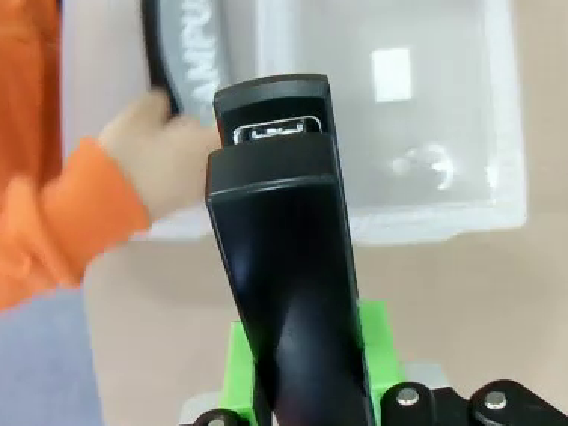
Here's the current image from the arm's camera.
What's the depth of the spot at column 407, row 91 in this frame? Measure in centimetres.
51.3 centimetres
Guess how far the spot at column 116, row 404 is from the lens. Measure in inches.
24.6 inches
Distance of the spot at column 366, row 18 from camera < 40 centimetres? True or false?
false
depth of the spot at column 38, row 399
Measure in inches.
67.0 inches
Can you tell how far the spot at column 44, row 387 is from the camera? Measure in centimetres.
169.0 centimetres
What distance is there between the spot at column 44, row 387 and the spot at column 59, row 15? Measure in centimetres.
141.9 centimetres
